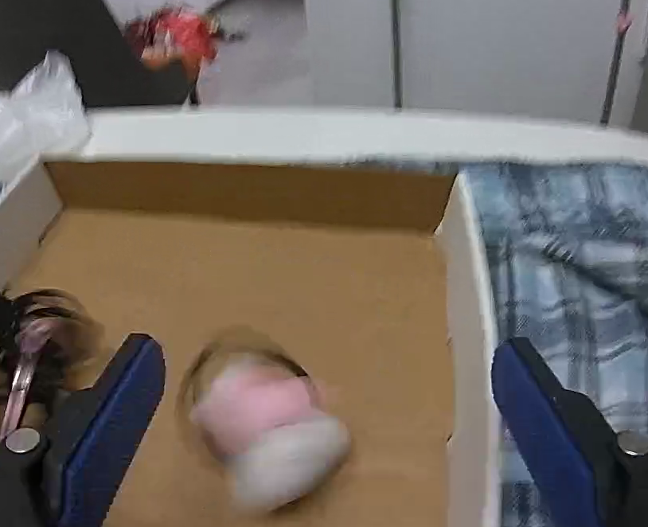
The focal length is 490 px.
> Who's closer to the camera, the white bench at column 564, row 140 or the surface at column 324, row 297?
the surface at column 324, row 297
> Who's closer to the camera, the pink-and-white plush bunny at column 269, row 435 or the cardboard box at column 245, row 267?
the pink-and-white plush bunny
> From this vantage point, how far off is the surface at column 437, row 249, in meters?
0.241 m
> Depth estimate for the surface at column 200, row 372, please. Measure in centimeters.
19.8 cm
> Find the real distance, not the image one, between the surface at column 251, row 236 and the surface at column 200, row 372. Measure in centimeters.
8.3 cm
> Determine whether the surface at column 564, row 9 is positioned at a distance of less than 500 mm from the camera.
nope
